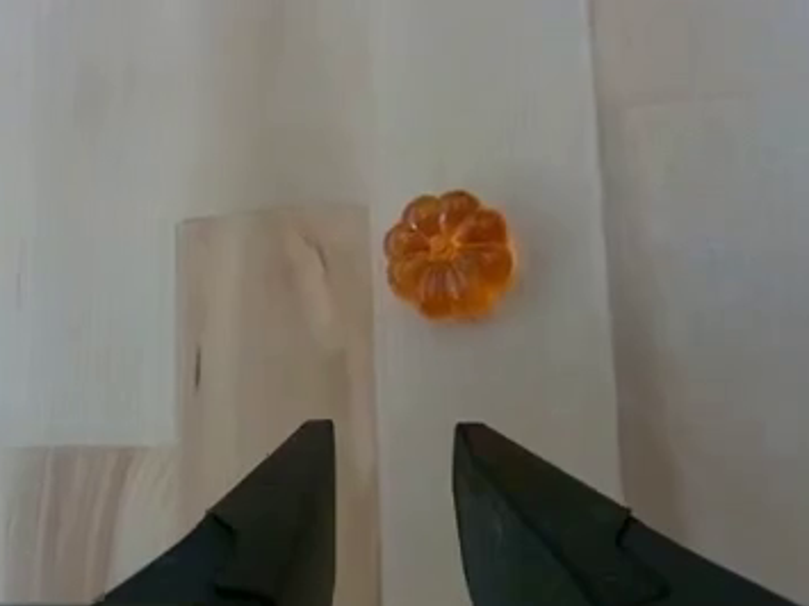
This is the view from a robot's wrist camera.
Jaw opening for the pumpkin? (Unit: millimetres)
approximately 23 mm
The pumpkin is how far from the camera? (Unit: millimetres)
approximately 132 mm
